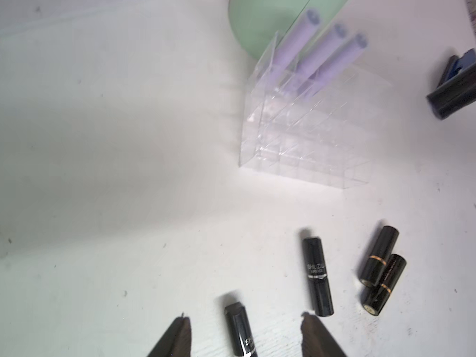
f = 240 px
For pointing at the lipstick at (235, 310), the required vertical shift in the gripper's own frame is down.
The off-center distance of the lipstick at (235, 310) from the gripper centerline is 12 millimeters left.
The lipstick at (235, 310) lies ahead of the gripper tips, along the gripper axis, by 79 millimeters.
